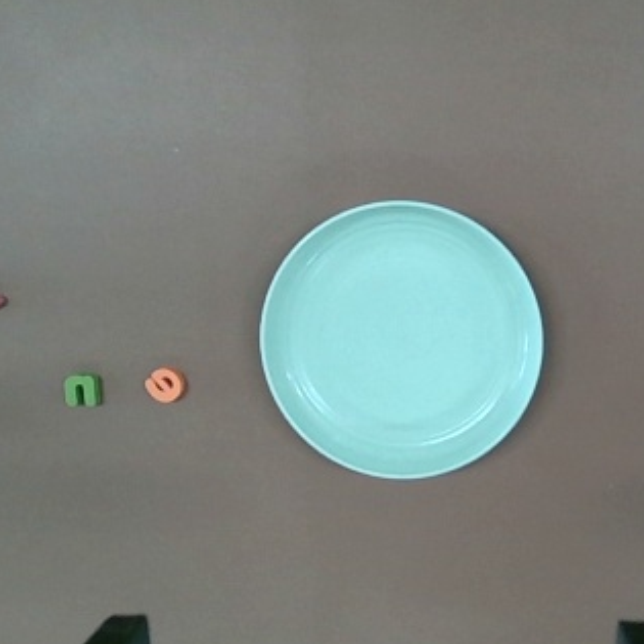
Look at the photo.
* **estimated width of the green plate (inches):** 7.9
